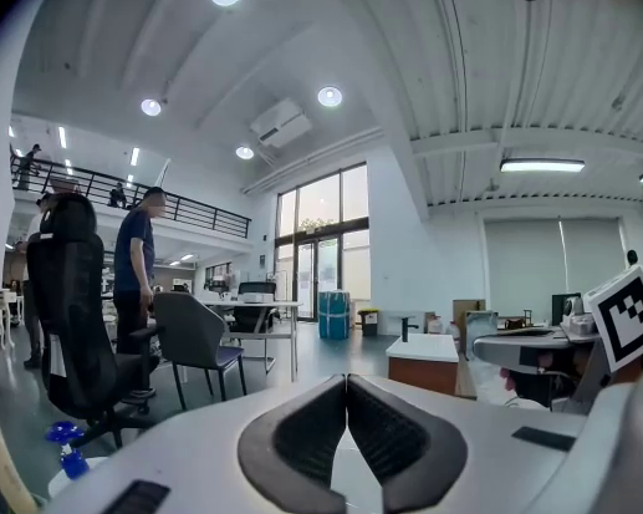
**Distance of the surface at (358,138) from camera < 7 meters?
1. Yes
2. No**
1

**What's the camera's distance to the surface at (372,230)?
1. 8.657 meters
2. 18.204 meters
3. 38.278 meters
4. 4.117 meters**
4

